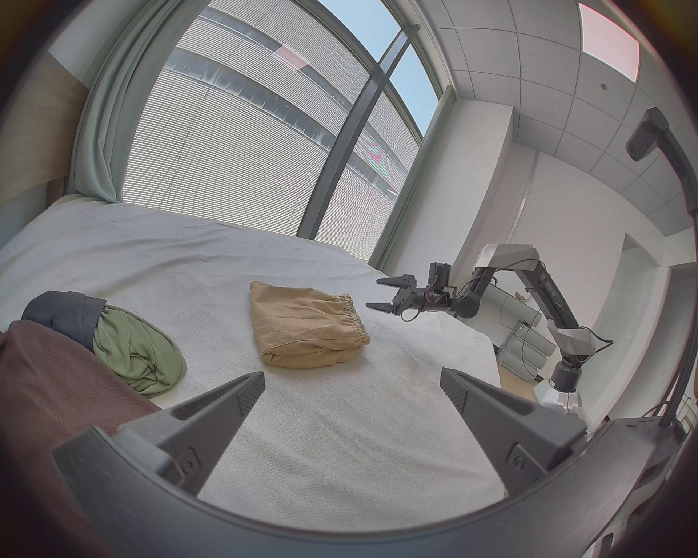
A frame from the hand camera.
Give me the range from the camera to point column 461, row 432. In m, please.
0.267 meters
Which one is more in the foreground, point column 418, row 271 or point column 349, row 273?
Point column 349, row 273
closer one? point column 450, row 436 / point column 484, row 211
Point column 450, row 436
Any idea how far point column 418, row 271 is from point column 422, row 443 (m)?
2.007 meters
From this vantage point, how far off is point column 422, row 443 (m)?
0.231 meters
